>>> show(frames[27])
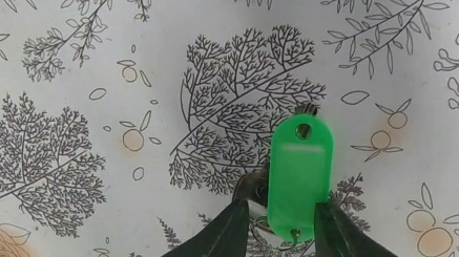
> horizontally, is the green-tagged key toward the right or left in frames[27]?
right
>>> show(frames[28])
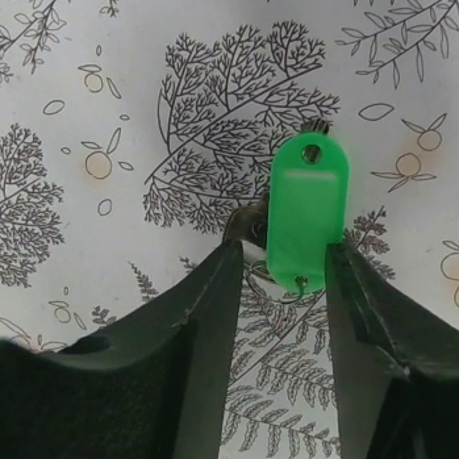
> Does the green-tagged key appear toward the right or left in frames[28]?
right
